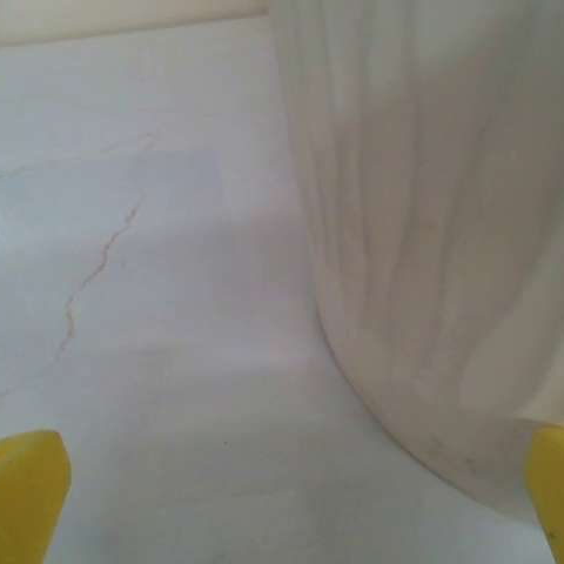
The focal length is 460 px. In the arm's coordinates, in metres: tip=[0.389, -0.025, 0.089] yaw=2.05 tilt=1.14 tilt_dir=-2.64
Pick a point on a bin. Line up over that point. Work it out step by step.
Bin: pixel (464, 235)
Spot straight below the gripper: (309, 531)
Gap right in the picture ~ 0.034 m
Gap up in the picture ~ 0.029 m
Picture right, in the arm's axes = (cos(yaw), sin(yaw)) = (cos(2.05), sin(2.05)) = (-0.461, 0.887)
Picture up, in the arm's axes = (-sin(yaw), cos(yaw)) = (-0.887, -0.461)
Move = gap right * picture right + gap up * picture up = 0.034 * (-0.461, 0.887) + 0.029 * (-0.887, -0.461) = (-0.041, 0.017) m
Goal = tip + move = (0.389, -0.025) + (-0.041, 0.017) = (0.348, -0.008) m
Length of the move = sqrt((-0.041)**2 + 0.017**2) = 0.044 m
Lined up to begin with (within 0.02 m)? 0.044 >= 0.02, so no
